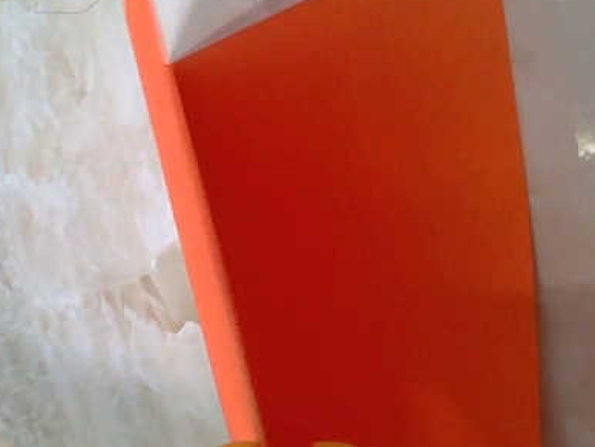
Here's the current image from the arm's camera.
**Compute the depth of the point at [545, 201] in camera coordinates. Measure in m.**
0.092 m

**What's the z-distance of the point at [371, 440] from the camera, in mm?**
123 mm

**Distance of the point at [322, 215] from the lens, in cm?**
12.2 cm

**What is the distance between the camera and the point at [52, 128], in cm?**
23.2 cm

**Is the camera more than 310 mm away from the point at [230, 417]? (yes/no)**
no

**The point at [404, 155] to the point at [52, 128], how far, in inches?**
6.8 in

